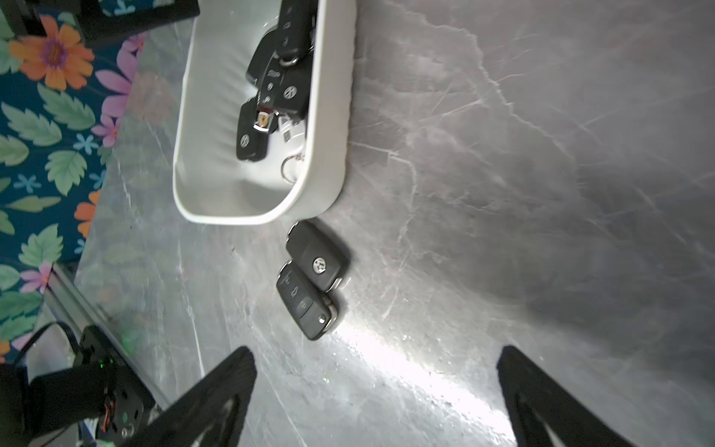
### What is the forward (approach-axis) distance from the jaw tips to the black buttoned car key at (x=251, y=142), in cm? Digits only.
20.7

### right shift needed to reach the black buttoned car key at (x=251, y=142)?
No

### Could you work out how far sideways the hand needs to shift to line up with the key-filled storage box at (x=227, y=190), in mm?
left 148

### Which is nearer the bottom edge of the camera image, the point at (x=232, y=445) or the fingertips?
The point at (x=232, y=445)

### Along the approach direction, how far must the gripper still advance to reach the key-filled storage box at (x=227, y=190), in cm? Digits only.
18.5

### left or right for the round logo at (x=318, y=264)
left

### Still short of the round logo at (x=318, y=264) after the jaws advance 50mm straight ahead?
Yes

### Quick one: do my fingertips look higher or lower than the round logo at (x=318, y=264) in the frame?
Lower

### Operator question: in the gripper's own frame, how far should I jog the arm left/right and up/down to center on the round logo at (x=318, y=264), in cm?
left 4.1; down 3.9

